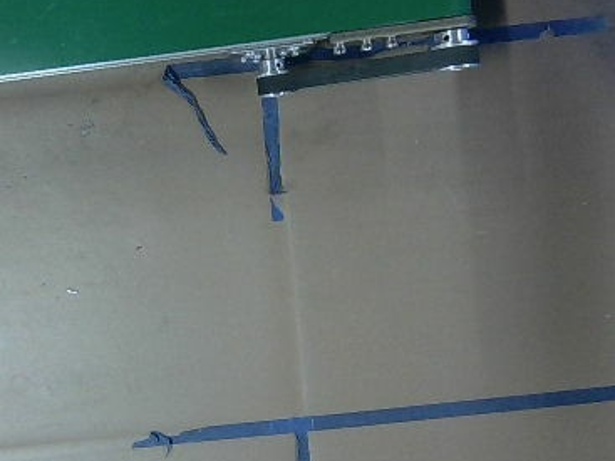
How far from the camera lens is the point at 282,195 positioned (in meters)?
0.507

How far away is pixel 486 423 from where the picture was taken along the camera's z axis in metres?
0.533

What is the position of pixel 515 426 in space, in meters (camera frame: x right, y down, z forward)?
(0.139, 0.131, 0.535)

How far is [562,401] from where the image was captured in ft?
1.756

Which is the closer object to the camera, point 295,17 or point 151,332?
point 295,17

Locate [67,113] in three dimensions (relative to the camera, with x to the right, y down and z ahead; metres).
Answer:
(-0.154, -0.076, 0.491)

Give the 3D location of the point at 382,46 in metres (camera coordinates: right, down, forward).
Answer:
(0.041, -0.102, 0.437)

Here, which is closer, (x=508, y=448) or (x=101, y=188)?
(x=101, y=188)

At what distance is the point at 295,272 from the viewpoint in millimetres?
513

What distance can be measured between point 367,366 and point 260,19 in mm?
238

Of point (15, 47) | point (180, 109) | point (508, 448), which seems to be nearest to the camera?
point (15, 47)

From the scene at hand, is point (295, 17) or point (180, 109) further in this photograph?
point (180, 109)

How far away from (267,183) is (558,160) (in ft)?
0.618

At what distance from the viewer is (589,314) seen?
1.738 ft

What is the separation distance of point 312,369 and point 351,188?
12.3 centimetres

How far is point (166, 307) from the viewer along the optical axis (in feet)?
1.673

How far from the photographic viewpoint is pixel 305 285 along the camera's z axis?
51.5 cm

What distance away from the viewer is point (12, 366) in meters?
0.507

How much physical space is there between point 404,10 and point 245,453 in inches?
11.87

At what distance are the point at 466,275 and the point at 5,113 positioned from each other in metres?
0.317

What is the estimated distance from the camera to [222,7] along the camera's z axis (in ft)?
1.380

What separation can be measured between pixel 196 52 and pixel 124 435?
0.261 m

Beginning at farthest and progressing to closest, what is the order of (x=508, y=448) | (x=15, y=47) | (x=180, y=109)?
(x=508, y=448)
(x=180, y=109)
(x=15, y=47)
